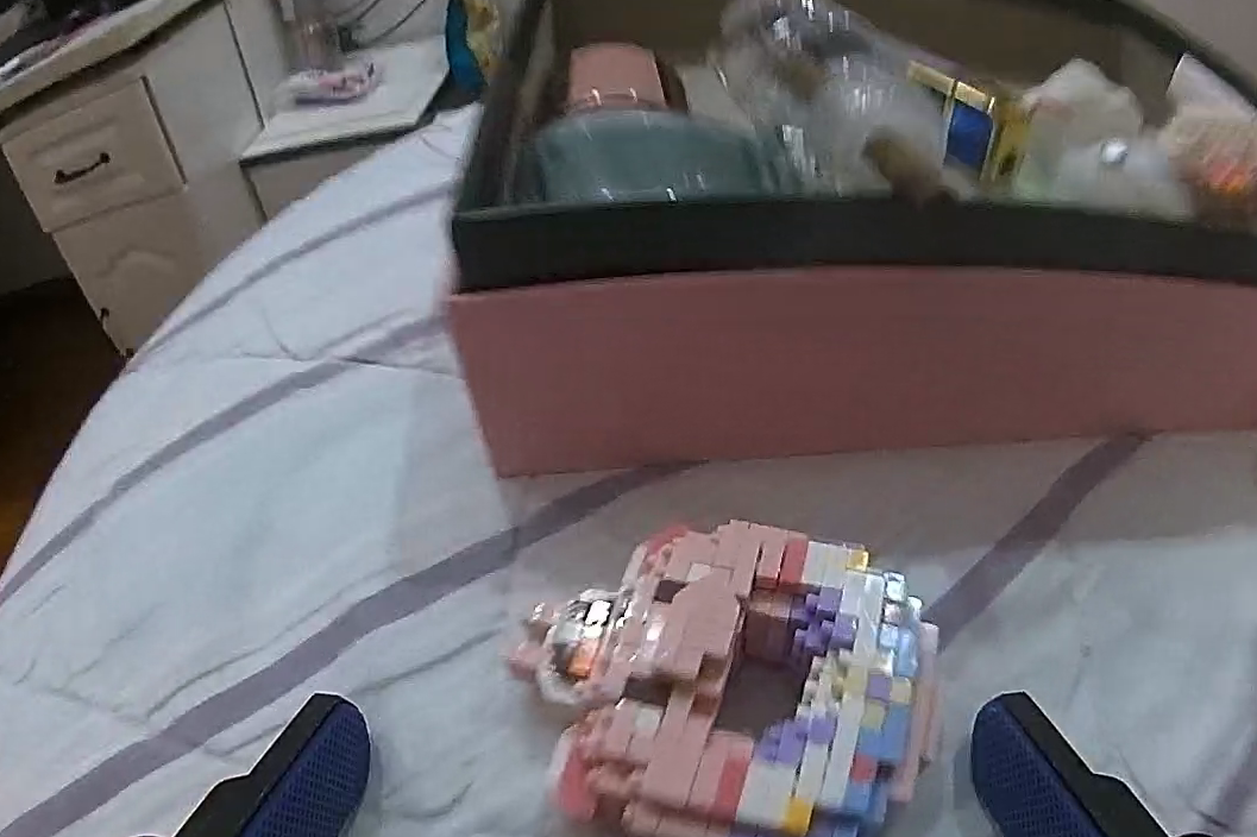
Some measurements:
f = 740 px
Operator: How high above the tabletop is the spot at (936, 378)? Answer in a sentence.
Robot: It's 19mm up.
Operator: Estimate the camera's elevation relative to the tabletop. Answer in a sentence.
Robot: The camera is at 109mm.
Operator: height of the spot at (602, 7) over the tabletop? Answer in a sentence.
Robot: Its height is 27mm.
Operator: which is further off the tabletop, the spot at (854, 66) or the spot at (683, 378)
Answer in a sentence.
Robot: The spot at (854, 66) is higher.
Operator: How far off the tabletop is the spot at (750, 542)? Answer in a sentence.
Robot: Its height is 20mm.
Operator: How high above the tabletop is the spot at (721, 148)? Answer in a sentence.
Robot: It's 49mm up.
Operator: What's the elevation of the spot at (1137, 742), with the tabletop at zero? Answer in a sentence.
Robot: Its height is 0mm.
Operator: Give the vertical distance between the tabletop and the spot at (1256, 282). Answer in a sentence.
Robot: Its height is 45mm.
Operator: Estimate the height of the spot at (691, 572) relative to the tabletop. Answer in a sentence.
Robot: It's 19mm up.
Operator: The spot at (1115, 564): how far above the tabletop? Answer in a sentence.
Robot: Its height is 0mm.
